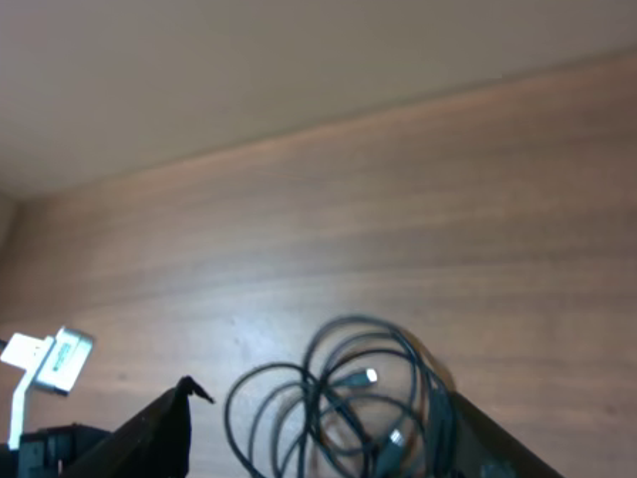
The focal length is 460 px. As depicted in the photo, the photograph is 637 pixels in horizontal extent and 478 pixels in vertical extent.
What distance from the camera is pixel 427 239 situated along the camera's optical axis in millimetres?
515

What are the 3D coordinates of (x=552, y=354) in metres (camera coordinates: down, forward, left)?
(0.104, 0.413, -0.210)

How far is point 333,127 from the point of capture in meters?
0.650

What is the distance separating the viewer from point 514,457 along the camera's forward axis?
65 millimetres

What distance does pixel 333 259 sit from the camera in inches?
22.04

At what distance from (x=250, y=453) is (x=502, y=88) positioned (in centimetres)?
51.1

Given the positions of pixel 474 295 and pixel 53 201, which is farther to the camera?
pixel 53 201

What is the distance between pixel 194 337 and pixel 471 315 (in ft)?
1.167

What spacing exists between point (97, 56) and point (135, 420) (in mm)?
626

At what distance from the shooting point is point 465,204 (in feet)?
1.678

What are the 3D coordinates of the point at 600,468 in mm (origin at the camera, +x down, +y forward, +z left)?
(183, 365, -225)

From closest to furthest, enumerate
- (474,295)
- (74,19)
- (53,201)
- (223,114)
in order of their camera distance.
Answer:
(474,295), (74,19), (223,114), (53,201)

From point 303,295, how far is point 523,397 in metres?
0.261

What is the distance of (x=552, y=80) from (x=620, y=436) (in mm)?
375

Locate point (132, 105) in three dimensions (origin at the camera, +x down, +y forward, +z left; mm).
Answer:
(-194, 670, 271)

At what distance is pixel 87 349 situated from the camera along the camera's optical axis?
31.4 centimetres

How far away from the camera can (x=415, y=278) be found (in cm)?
50.3

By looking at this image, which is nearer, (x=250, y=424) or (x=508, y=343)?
(x=508, y=343)

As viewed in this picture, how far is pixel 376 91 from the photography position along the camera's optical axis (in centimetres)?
59.9

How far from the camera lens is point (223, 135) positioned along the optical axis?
28.11 inches

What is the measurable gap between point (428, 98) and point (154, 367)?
0.508 m

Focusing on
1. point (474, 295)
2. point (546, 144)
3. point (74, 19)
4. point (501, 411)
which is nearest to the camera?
point (501, 411)

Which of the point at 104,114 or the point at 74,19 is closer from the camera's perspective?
the point at 74,19
